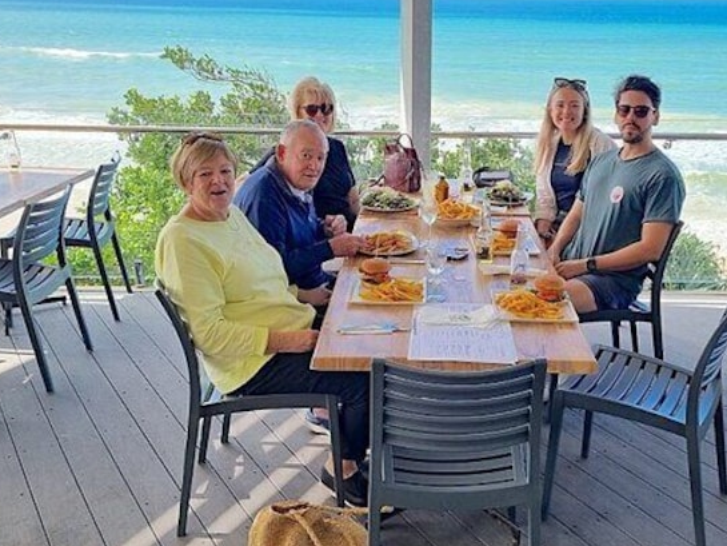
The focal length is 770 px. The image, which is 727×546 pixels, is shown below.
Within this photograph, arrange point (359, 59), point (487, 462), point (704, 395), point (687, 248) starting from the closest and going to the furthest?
point (487, 462)
point (704, 395)
point (687, 248)
point (359, 59)

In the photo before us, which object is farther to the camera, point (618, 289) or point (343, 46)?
point (343, 46)

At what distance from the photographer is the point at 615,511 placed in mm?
2500

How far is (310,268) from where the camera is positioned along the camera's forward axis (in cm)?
286

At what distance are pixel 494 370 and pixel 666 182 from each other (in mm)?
1470

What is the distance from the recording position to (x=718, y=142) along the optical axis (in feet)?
14.5

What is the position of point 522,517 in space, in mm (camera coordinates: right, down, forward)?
(517, 794, 2479)

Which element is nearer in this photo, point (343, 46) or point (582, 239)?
point (582, 239)

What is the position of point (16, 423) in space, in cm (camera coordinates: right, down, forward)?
(-136, 59, 321)

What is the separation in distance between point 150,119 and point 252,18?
16982 mm

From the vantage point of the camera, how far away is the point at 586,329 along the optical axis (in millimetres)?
4028

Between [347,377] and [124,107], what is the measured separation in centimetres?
2120

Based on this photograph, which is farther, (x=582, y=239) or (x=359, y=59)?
(x=359, y=59)

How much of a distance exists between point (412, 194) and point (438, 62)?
20808mm

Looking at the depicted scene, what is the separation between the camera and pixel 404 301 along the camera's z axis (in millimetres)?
2265

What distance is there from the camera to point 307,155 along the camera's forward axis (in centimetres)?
273

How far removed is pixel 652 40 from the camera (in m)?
23.6

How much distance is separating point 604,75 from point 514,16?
4.25 m

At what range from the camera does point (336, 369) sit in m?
1.94

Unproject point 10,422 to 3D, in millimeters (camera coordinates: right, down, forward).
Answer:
(-1394, 591, 3221)

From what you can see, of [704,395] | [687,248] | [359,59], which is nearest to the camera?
[704,395]

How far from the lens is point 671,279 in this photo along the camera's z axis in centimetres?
456

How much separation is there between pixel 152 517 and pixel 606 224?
6.45 ft
